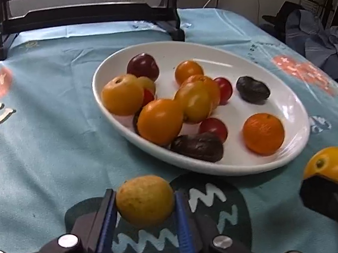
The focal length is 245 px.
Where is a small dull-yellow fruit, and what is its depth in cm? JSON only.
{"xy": [146, 200], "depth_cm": 10.8}
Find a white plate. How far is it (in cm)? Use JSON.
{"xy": [294, 112], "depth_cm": 26.2}
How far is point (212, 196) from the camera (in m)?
0.193
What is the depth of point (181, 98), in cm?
21.5
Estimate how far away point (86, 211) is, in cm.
17.7
